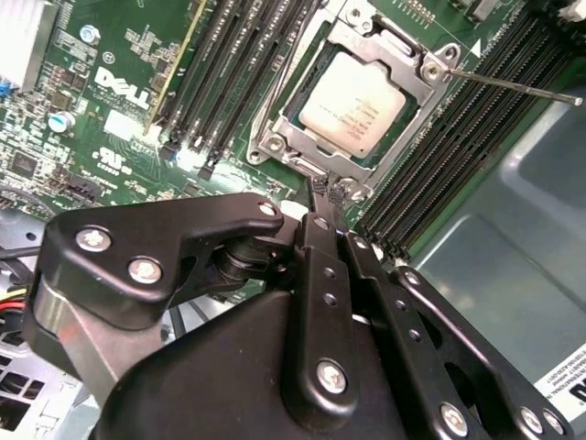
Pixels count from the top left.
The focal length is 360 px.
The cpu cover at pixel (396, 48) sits 17 centimeters from the camera.
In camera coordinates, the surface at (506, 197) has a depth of 19 centimeters.
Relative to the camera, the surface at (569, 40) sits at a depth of 17 centimeters.
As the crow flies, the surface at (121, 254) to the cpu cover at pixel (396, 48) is 15 centimeters.
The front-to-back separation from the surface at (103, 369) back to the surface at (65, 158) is 13 centimeters.
